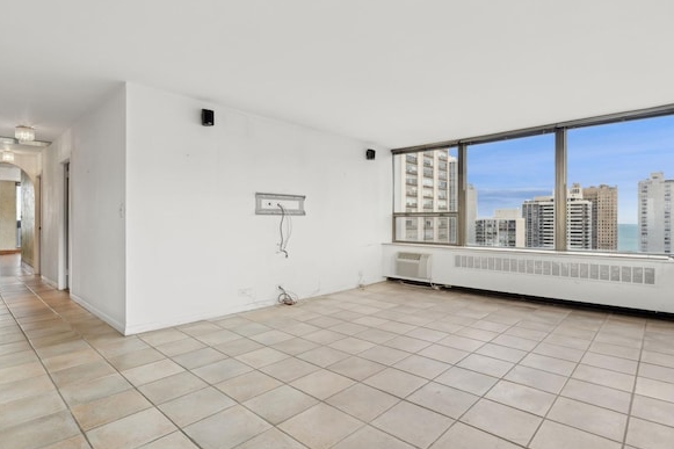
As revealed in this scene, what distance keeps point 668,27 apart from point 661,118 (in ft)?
7.98

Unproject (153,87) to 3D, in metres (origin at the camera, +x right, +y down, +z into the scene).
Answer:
(-1.96, -1.47, 3.97)

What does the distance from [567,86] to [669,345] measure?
2747 mm

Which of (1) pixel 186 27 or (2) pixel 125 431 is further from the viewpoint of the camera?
(1) pixel 186 27

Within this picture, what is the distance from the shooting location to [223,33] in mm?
2816

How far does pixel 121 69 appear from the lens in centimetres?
349

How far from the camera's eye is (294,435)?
203 centimetres

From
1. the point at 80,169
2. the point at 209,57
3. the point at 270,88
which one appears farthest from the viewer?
the point at 80,169

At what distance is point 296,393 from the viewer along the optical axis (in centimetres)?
252

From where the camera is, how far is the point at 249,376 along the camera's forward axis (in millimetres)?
2812

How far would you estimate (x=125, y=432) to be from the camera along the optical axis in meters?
2.08

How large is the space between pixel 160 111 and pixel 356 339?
127 inches

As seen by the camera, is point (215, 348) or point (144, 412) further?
point (215, 348)

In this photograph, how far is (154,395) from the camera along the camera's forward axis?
99.4 inches

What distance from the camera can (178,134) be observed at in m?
4.19

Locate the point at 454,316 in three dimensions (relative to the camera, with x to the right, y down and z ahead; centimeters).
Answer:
(148, 115, 451)

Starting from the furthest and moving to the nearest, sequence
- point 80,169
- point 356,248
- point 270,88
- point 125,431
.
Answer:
point 356,248 > point 80,169 > point 270,88 > point 125,431

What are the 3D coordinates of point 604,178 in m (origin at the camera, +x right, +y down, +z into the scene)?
(3.63, -0.63, 4.80)

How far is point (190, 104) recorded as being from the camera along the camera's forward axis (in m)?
4.28

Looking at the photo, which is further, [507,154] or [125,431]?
[507,154]

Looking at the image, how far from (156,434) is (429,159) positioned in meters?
5.99

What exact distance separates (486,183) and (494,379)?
399cm

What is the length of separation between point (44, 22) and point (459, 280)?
5798 millimetres
